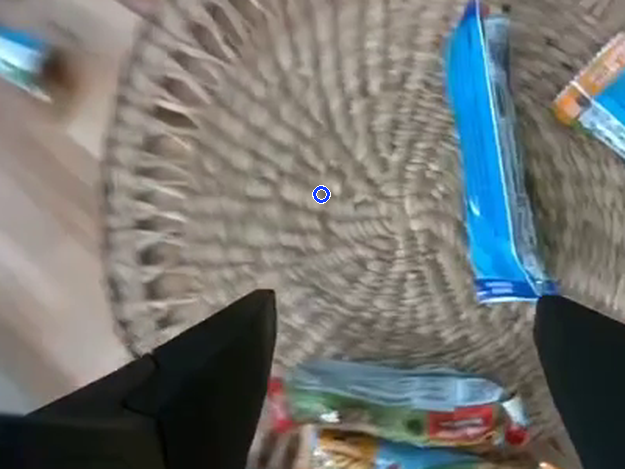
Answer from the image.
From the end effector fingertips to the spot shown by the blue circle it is 16 cm.
